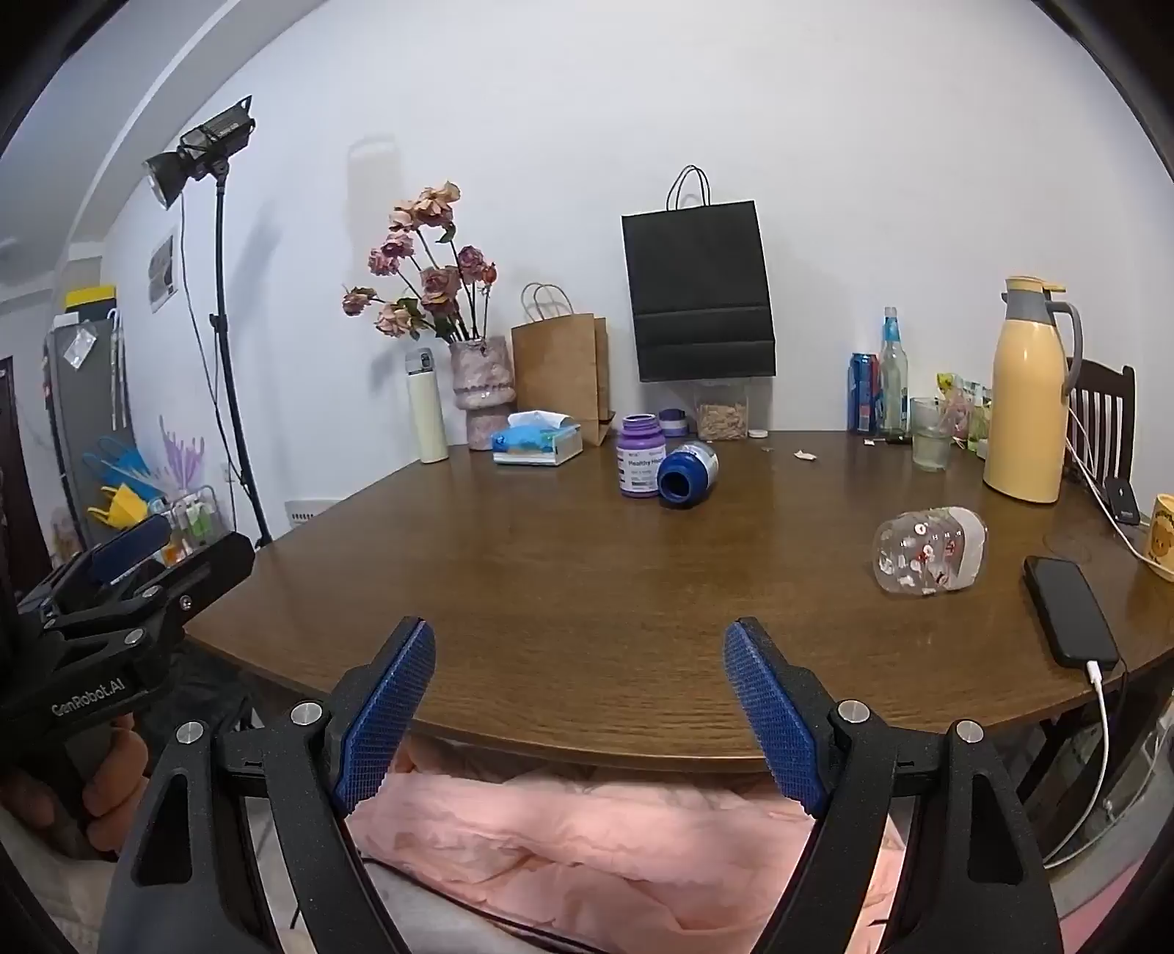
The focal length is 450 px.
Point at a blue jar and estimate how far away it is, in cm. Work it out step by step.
Location: (687, 475)
Edges: (668, 454), (707, 493)
Apparent size = √((707 - 668)² + (493 - 454)²) = 55 px
True size ≈ 6.4 cm
Distance = focal length × true size / apparent size = 450 × 6.4 / 55 = 52.4 cm
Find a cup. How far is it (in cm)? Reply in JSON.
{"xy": [931, 428], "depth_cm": 52.8}
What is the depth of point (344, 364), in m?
1.09
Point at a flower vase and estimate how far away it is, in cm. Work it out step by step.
Location: (483, 372)
Edges: (455, 398), (515, 389)
Apparent size = √((515 - 455)² + (398 - 389)²) = 61 px
True size ≈ 12.7 cm
Distance = focal length × true size / apparent size = 450 × 12.7 / 61 = 93.7 cm
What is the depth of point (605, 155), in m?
0.74
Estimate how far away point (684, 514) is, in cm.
50.5
